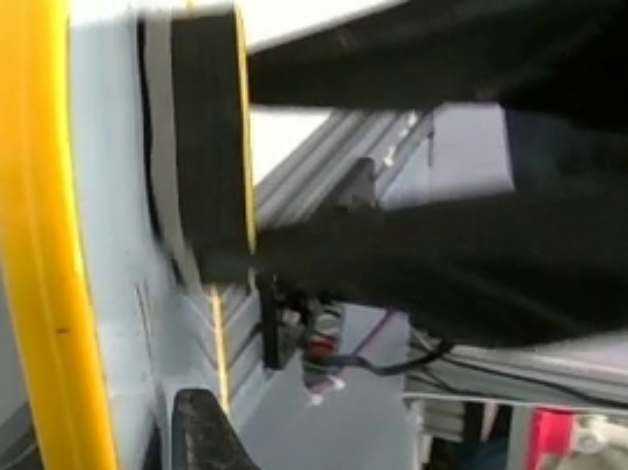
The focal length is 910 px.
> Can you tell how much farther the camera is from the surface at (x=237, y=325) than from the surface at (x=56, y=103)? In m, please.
0.445
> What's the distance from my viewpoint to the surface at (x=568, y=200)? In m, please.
0.150
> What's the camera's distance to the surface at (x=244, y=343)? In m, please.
0.527
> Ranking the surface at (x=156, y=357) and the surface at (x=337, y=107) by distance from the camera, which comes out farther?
surface at (x=337, y=107)
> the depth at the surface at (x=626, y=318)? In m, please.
0.157
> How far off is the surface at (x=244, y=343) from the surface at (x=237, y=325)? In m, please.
0.016
